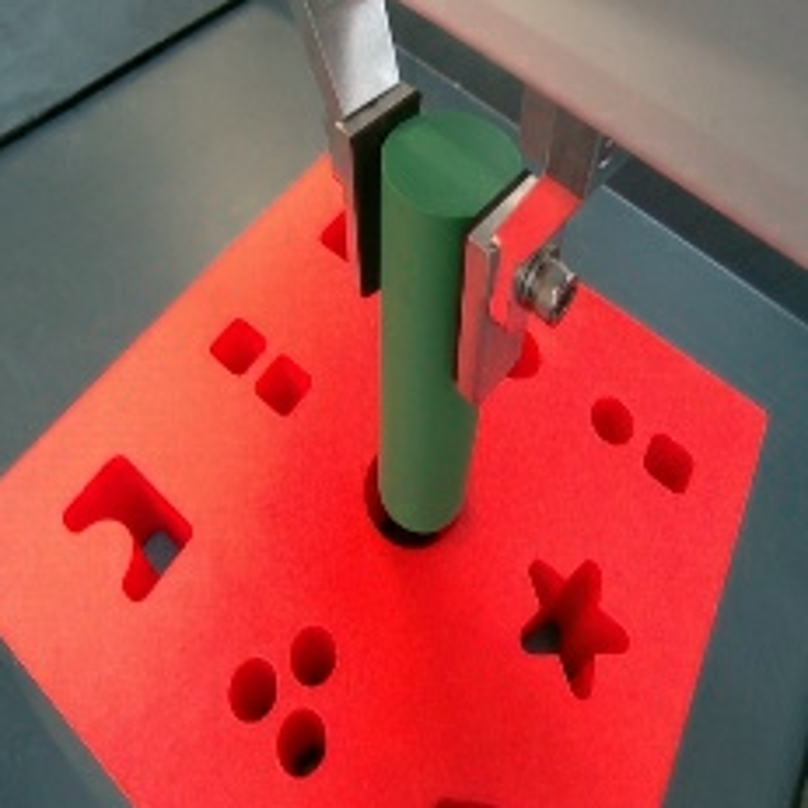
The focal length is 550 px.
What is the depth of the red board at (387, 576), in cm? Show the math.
Physical size ≈ 23.6 cm
Opposite edges: (60, 424), (685, 715)
Size in pixels = √((685 − 60)² + (715 − 424)²) = 689 px
Distance = focal length × physical size / size in pixels = 550 × 23.6 / 689 = 18.8 cm
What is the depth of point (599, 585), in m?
0.20
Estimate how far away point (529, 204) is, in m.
0.11
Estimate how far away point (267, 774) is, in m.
0.16
